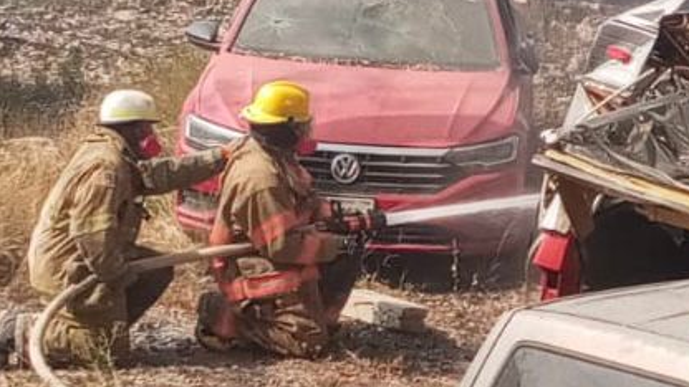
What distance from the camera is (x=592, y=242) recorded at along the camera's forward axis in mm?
6156

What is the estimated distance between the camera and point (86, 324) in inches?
296

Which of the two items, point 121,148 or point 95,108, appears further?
point 95,108

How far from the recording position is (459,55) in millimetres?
10029

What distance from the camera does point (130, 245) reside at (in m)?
7.55

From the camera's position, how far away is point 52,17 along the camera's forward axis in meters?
16.4

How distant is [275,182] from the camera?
750cm

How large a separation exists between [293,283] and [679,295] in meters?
4.40

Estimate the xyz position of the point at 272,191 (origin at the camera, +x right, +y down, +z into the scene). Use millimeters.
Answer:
(-302, -11, 7472)

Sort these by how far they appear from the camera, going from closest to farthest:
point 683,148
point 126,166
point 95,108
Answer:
point 683,148, point 126,166, point 95,108

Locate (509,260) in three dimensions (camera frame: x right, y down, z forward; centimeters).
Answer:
(88, 36, 948)

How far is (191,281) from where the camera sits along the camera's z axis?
921 cm

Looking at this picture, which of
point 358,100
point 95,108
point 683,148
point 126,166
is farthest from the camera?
point 95,108

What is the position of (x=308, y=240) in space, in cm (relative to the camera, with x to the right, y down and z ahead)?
(-15, 20, 757)

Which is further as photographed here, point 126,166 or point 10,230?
point 10,230

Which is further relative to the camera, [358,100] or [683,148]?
[358,100]

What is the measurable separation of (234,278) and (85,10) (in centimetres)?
959

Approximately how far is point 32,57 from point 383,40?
5568 mm

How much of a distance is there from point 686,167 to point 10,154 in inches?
228

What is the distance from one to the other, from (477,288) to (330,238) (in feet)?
6.01

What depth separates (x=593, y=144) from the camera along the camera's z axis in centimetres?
590

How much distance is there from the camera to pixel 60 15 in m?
16.6

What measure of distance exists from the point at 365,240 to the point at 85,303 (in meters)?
1.40
